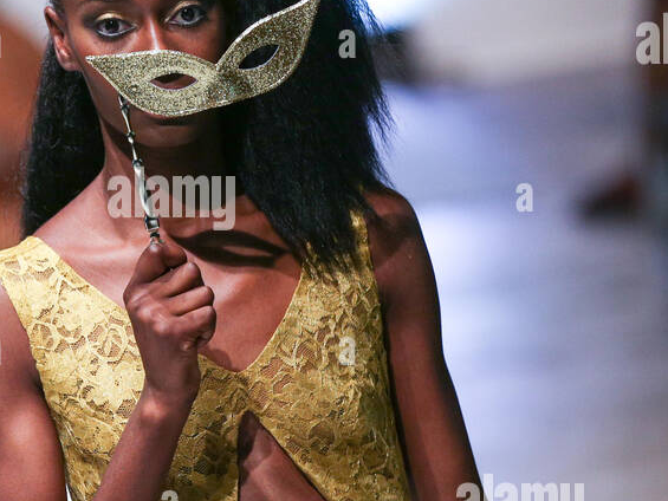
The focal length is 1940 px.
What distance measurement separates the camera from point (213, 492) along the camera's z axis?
1.63 meters

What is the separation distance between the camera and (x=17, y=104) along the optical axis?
21.5 feet

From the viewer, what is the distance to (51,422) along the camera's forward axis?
5.23 feet

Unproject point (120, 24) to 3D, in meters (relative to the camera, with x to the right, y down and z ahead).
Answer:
(-0.17, -0.18, 1.53)

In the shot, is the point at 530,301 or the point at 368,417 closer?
the point at 368,417

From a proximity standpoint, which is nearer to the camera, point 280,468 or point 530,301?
point 280,468

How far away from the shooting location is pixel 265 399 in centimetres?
163

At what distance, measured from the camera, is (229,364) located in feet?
5.31

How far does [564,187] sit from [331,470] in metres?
6.65

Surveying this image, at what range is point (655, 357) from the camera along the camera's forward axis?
20.5ft

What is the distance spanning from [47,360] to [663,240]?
6583mm

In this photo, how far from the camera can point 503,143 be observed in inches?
310

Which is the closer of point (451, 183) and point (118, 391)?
point (118, 391)

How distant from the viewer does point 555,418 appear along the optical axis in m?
5.36

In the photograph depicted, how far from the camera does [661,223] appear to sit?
811 centimetres

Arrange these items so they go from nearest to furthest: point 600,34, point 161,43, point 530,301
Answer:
point 161,43
point 530,301
point 600,34

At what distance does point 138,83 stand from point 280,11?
0.44 feet

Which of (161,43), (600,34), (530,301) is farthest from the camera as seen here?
(600,34)

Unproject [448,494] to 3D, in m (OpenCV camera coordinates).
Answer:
(0.10, 0.21, 1.70)

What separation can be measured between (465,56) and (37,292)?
22.7 feet

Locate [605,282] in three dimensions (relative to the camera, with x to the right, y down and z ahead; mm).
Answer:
(1013, 122, 7364)

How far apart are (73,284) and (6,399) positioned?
110 mm

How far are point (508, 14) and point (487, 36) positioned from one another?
23cm
